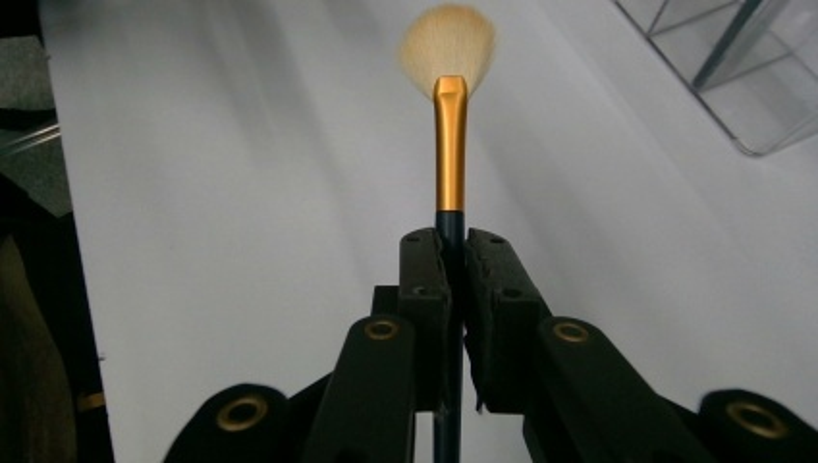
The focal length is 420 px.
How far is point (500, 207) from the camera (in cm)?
19.9
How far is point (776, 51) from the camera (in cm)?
17.3
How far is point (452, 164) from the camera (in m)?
0.088
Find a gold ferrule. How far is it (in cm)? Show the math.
Location: (450, 85)
Opposite edges: (450, 76), (450, 209)
Size in the image = 209 - 76 = 133 px
Actual size ≈ 2.7 cm
Depth = focal length · actual size / size in the image = 420 · 2.7 / 133 = 8.5 cm
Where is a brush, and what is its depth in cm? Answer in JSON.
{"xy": [446, 45], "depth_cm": 8.7}
